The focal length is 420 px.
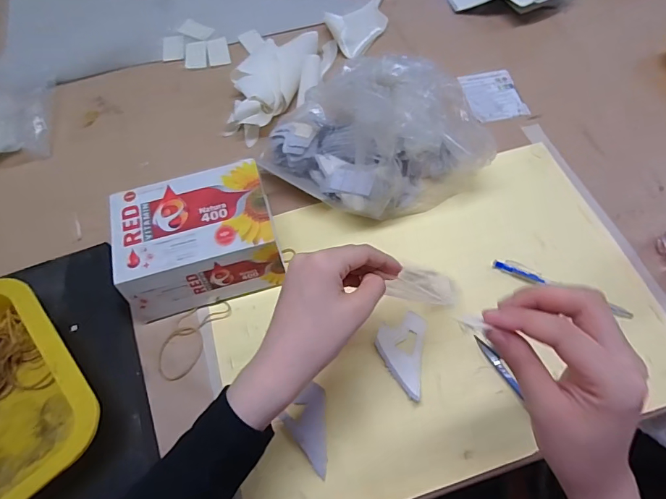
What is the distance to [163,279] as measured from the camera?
40.2 centimetres

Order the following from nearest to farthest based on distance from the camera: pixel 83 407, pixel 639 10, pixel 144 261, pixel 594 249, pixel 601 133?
pixel 83 407 → pixel 144 261 → pixel 594 249 → pixel 601 133 → pixel 639 10

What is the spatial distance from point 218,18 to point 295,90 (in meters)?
0.23

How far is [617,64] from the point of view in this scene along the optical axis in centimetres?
57.4

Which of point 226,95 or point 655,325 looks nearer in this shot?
point 655,325

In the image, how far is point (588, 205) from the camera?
1.555 ft

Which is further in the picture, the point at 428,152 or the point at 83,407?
the point at 428,152

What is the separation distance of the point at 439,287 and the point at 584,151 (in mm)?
274

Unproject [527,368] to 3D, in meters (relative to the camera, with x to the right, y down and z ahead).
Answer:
(0.113, 0.069, 0.242)

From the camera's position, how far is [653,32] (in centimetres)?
59.3

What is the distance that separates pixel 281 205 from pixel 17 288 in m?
0.27

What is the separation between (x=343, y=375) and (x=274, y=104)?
34.3 centimetres

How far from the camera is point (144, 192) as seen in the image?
1.450 ft

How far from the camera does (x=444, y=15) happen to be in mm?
638

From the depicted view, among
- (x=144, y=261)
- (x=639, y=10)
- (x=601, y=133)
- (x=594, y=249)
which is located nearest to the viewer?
(x=144, y=261)

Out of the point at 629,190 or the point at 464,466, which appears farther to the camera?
the point at 629,190

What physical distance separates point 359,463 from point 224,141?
0.41 m

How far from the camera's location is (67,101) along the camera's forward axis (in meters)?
0.56

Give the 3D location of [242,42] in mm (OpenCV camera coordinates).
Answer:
(-135, -311, 627)

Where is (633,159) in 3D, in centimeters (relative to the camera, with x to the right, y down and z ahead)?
(36.0, -10.8, 50.1)

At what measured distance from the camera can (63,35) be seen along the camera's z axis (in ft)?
2.05

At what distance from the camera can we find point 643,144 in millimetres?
513

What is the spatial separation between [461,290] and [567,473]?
21.3 cm
